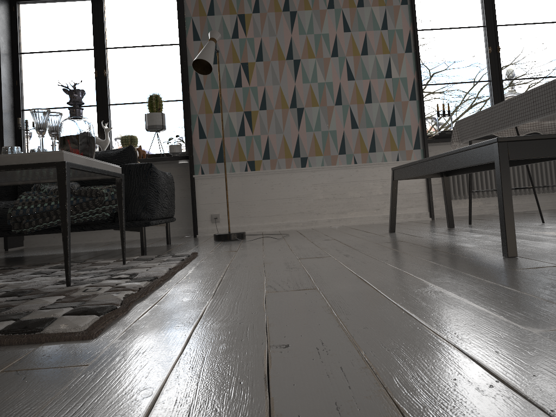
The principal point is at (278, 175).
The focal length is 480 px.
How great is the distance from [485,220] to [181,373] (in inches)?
146

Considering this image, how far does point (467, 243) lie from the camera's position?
93.2 inches

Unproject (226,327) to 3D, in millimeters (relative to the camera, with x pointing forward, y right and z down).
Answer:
(1048, -113, 331)

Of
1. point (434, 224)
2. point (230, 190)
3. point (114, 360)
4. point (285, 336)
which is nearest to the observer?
point (114, 360)

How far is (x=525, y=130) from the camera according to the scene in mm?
3665

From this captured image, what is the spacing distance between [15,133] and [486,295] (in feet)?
16.0

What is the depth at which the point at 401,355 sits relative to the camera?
0.79 metres

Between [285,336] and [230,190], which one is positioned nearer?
[285,336]

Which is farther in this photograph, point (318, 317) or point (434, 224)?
point (434, 224)

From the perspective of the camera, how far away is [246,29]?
4788 millimetres

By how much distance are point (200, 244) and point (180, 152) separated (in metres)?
1.32

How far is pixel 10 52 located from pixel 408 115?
4.05m

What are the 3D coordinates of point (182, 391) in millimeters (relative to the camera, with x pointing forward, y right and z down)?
(693, -138, 312)

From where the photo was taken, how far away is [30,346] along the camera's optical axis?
1010 mm

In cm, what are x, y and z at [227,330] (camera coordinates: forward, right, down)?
(102, -11, 33)

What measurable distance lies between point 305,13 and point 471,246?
3315 mm

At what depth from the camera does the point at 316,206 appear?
15.4ft

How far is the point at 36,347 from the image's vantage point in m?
0.99

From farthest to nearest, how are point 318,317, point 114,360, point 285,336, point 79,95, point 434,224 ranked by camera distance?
point 434,224 > point 79,95 > point 318,317 > point 285,336 > point 114,360

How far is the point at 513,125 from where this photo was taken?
2.82 metres

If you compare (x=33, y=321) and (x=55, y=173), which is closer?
(x=33, y=321)

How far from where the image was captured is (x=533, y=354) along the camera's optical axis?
0.74 metres

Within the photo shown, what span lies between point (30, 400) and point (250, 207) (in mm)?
3976
